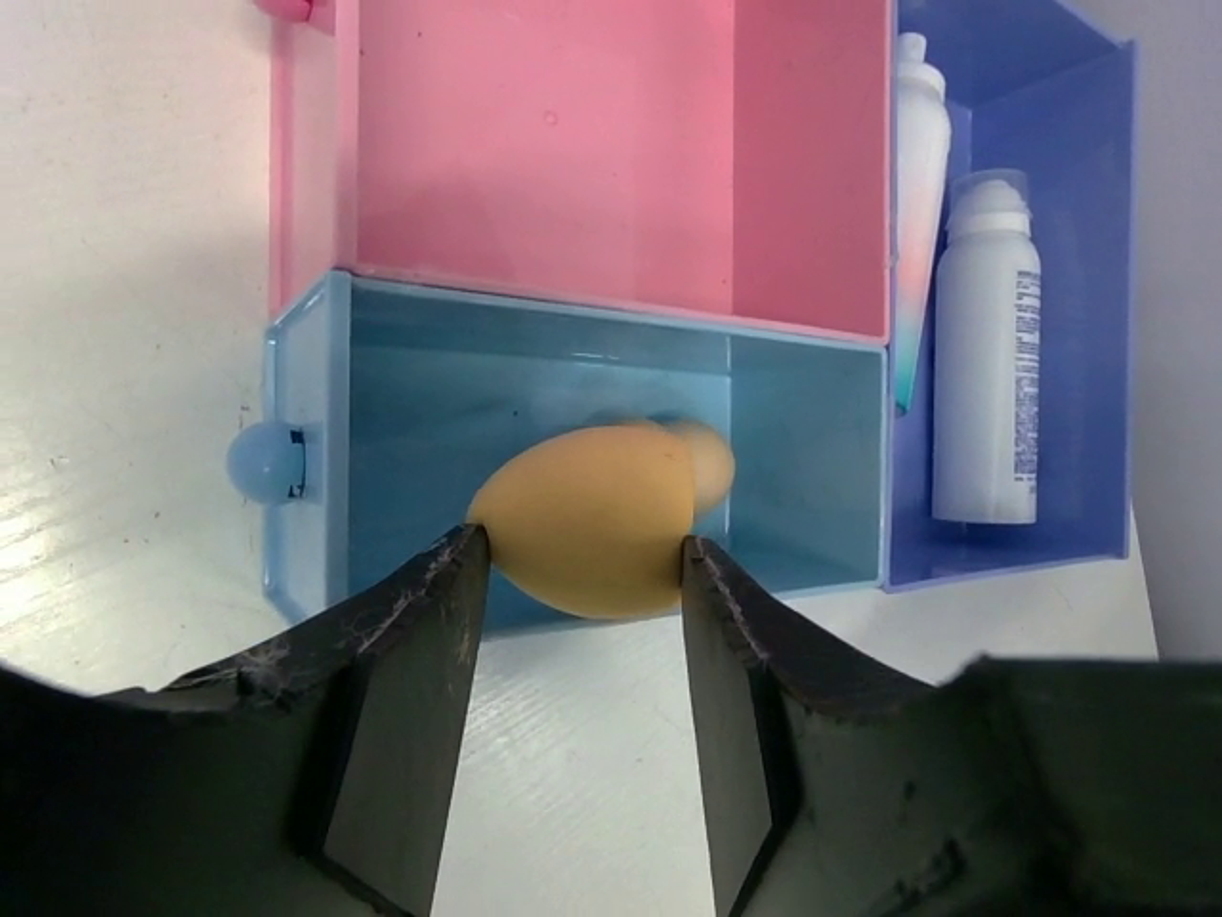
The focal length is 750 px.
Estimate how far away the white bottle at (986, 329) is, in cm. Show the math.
Actual span ≈ 15.8 cm
Endpoints: (985, 522), (988, 173)
Span in the image = √((988 - 985)² + (522 - 173)²) = 349 px
Distance from the camera = focal length × actual span / span in the image = 750 × 15.8 / 349 = 34.0 cm
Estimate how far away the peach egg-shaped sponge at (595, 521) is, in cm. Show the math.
Actual span ≈ 4.7 cm
Endpoints: (468, 521), (692, 521)
Span in the image = 692 - 468 = 224 px
Distance from the camera = focal length × actual span / span in the image = 750 × 4.7 / 224 = 15.7 cm
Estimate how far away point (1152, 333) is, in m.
0.481
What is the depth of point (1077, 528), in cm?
33.3
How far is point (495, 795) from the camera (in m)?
0.240
